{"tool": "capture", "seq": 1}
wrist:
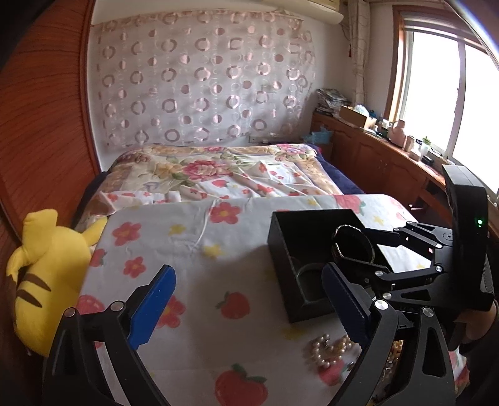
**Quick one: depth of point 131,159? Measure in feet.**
3.3 feet.

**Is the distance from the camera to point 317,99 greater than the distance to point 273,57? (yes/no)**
Yes.

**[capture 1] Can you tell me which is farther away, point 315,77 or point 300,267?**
Point 315,77.

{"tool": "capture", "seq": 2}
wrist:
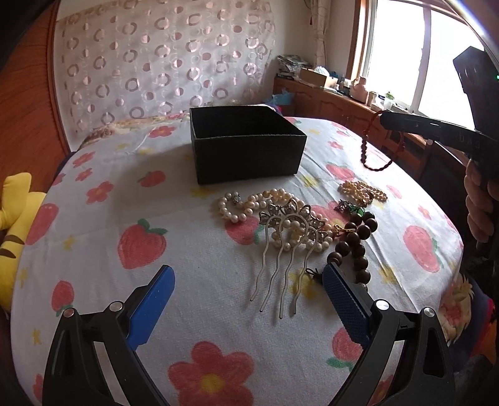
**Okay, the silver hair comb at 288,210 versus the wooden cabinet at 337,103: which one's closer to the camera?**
The silver hair comb.

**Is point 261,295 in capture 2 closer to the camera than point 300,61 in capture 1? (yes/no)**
Yes.

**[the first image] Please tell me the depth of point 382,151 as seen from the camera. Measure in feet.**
4.0 feet.

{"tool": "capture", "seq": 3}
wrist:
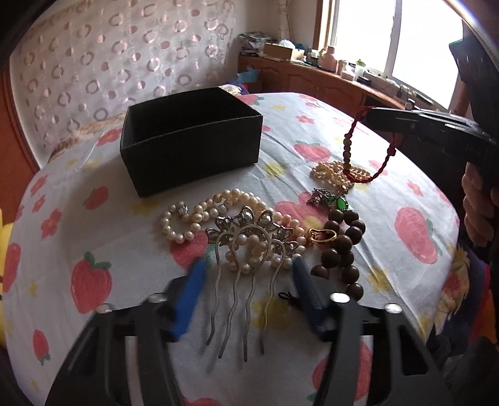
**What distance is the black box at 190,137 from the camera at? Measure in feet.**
0.5 feet.

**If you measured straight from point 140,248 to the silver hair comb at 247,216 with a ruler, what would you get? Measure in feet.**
0.3 feet.

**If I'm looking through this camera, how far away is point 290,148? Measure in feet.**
0.7 feet.

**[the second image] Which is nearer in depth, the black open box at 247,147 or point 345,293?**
Point 345,293.

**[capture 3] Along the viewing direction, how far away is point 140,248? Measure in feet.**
0.4 feet.

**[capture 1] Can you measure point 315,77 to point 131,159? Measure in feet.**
6.7 feet.

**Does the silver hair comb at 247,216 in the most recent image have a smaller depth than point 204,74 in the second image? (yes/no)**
Yes.

